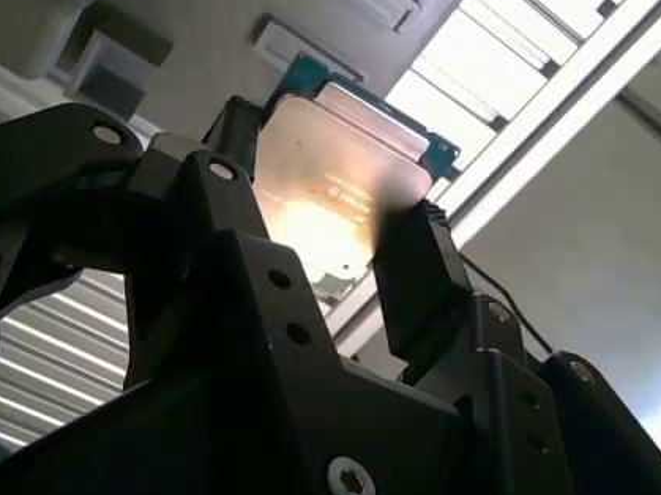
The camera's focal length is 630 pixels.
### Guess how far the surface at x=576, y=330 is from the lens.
154.5 centimetres

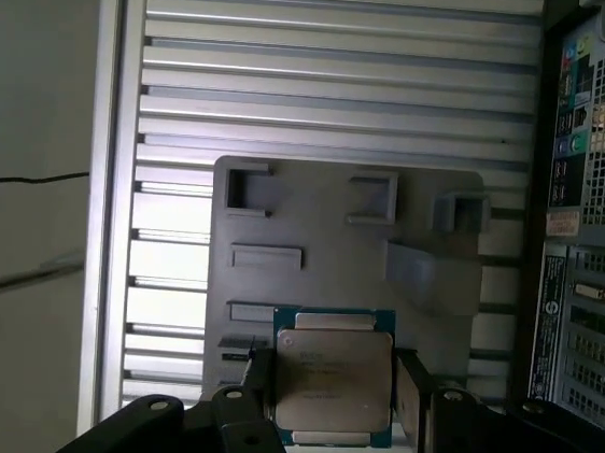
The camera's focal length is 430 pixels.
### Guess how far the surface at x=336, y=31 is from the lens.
34.8 centimetres

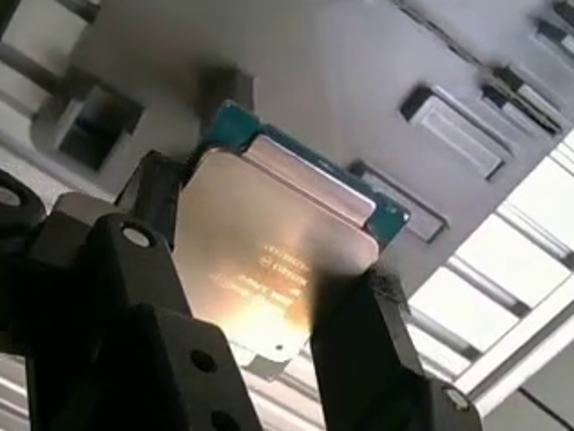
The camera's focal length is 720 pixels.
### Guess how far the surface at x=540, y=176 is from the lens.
38.5 centimetres

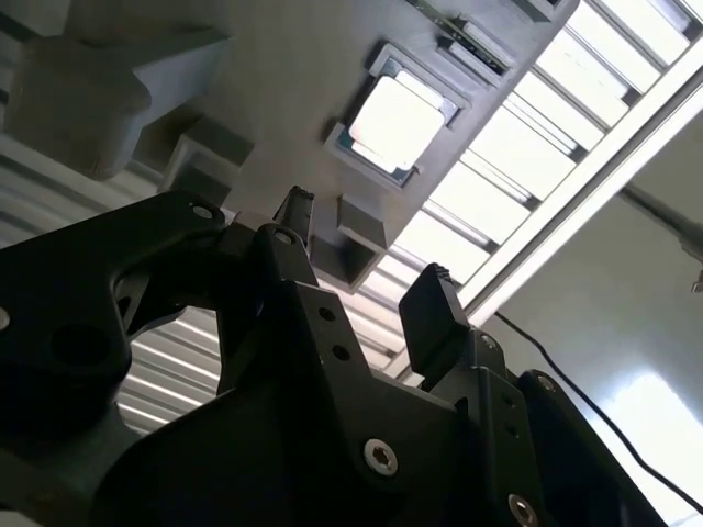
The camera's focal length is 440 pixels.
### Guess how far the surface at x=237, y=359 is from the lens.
9.5 centimetres

